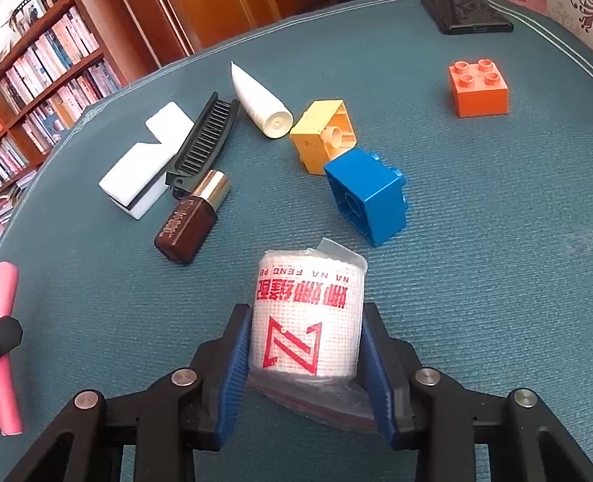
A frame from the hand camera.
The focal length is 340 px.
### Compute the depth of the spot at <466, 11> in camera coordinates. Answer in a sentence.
The image puts the spot at <466, 11> at a depth of 0.258m.

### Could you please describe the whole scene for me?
A gripper with black and blue fingers is positioned around a wrapped white roll with red printing, on a dark blue-green surface. Several small items are scattered beyond it, including colourful toy blocks, a black comb, a white tube and a small dark brown container, with a pink object at the left edge. Shelves full of books can be seen in the background.

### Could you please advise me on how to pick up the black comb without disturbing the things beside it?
Grip it gently across its narrow sides and lift it straight up, as other items lie close to it.

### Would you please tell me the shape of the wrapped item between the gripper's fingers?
A short cylinder.

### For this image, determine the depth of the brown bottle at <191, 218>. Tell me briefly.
The depth at the brown bottle at <191, 218> is 0.173m.

